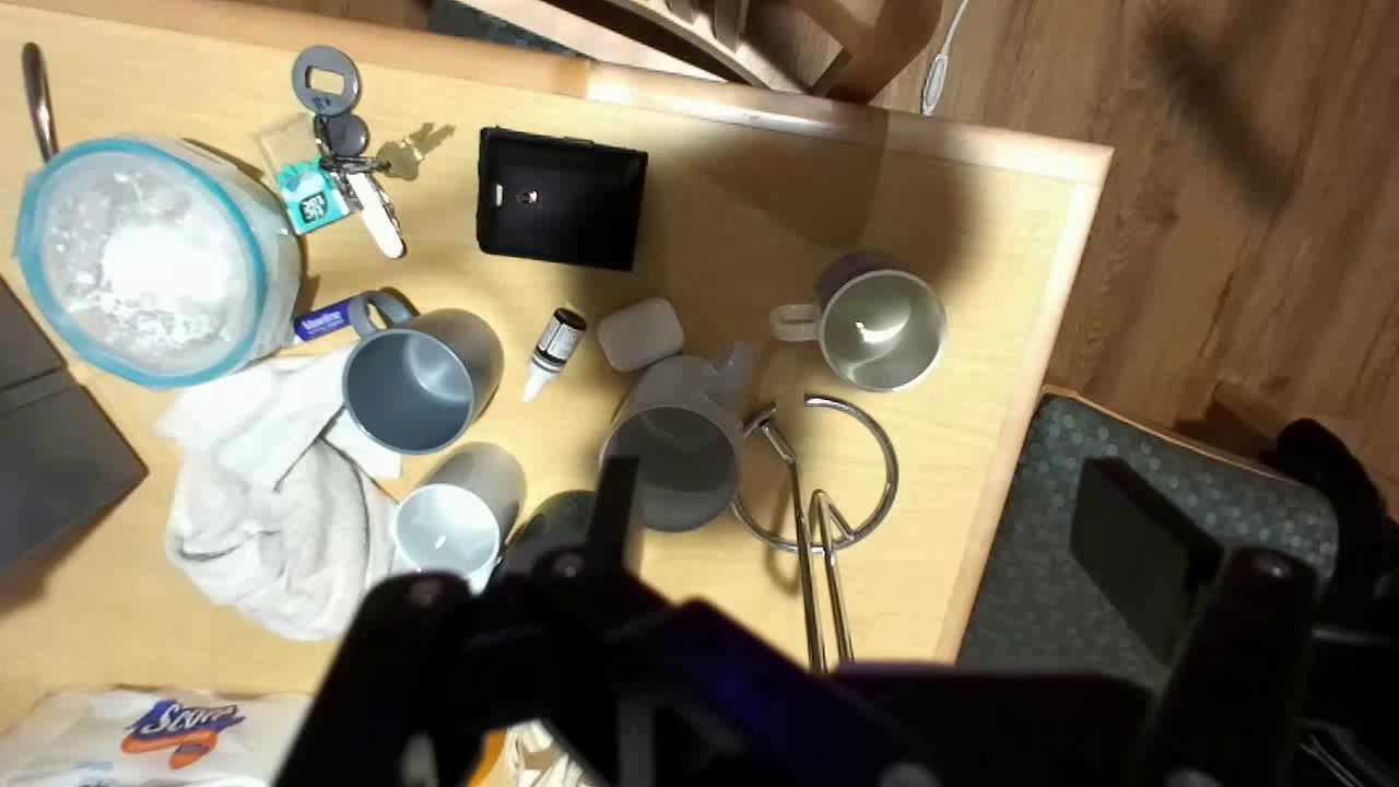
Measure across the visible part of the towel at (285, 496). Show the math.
Real size ≈ 17.4 cm
Opposite edges: (172, 504), (381, 491)
Size in the image = √((381 − 172)² + (504 − 491)²) = 209 px
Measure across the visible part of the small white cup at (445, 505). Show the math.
Real size ≈ 7.8 cm
Opposite edges: (412, 490), (507, 533)
Size in the image = √((507 − 412)² + (533 − 490)²) = 104 px
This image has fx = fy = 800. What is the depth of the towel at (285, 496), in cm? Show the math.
Depth = focal length × real size / size in the image = 800 × 17.4 / 209 = 66.6 cm
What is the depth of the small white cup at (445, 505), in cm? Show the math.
Depth = focal length × real size / size in the image = 800 × 7.8 / 104 = 60.0 cm
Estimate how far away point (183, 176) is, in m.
0.499
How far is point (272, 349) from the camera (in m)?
0.580
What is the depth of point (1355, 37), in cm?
137.1
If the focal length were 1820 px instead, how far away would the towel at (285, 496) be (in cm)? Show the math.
Depth = focal length × real size / size in the image = 1820 × 17.4 / 209 = 151.5 cm
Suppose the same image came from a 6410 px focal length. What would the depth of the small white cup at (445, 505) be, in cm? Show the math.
Depth = focal length × real size / size in the image = 6410 × 7.8 / 104 = 480.8 cm
